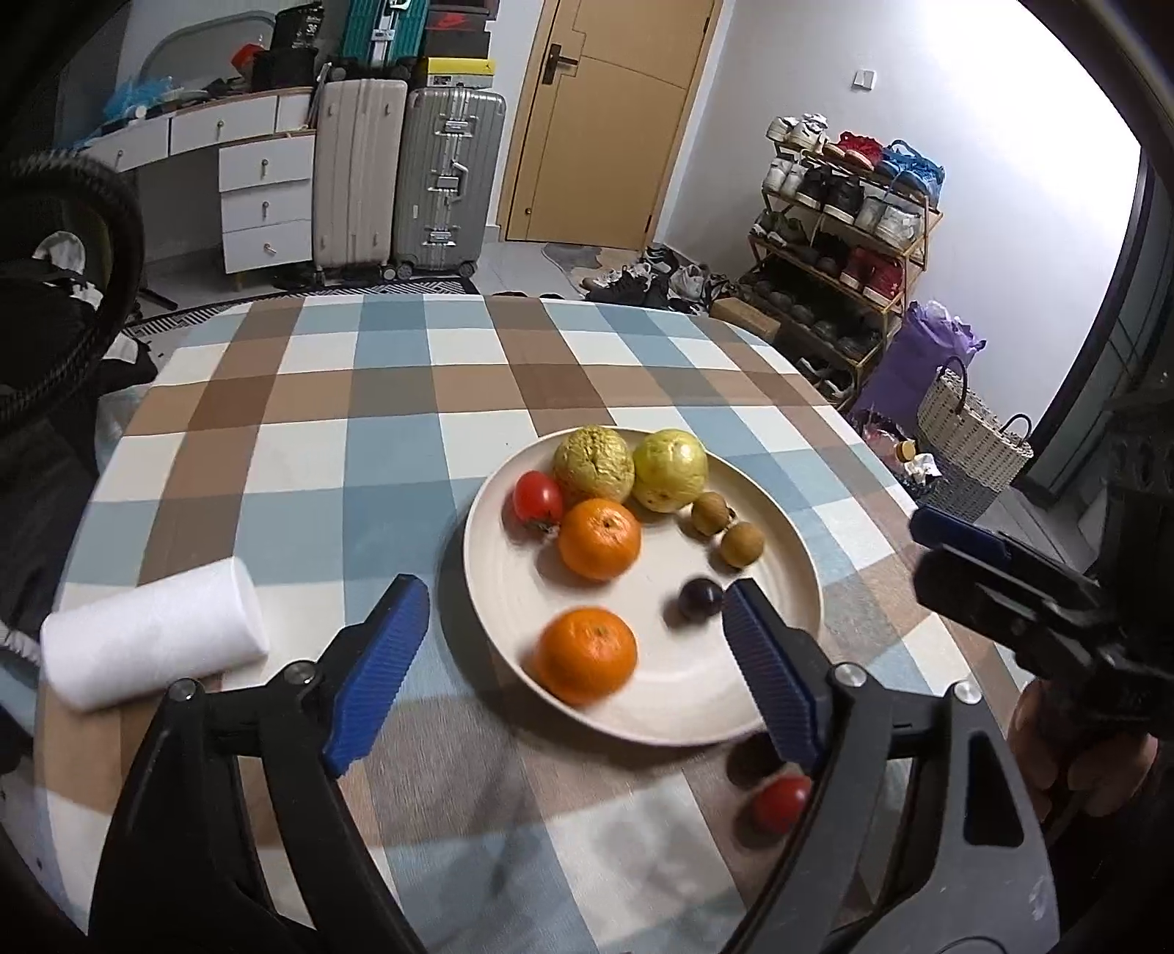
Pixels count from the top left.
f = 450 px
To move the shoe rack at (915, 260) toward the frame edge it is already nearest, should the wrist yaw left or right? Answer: Left
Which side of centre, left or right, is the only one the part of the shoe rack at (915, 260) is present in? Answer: Right
